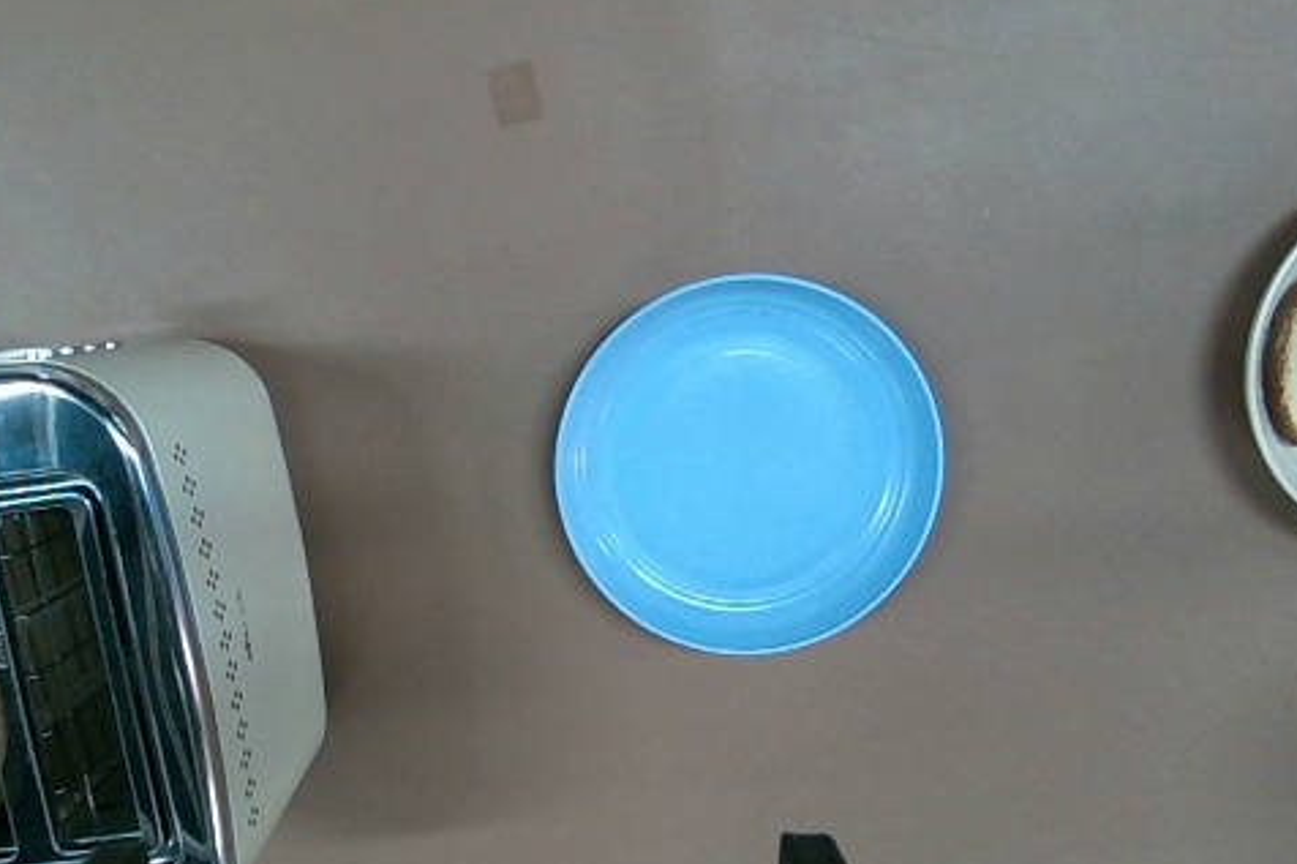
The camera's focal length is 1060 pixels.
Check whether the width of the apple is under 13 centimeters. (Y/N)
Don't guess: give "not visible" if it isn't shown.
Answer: not visible
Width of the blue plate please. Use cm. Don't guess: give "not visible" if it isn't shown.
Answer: about 20.2 centimeters
